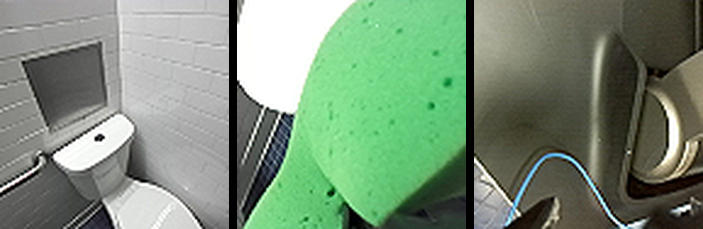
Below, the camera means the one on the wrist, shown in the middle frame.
> The surface at (274, 88) and the surface at (274, 132): how much farther off is the second one? In meters, please. Just the number.
0.755
> Estimate how far the surface at (274, 132) lies from the surface at (281, 135) in the physical scene. In meters, please. Just the number.
0.073
> How far is the surface at (274, 88) located from the surface at (279, 142)? In meters, please. Just the number.
0.781
> From where this photo was taken, how far away is the surface at (243, 159)? In meters, please. Just the number.
1.109
> How far away does the surface at (281, 135) sit from the point where this was shot? In meters, please. Just the number.
1.116
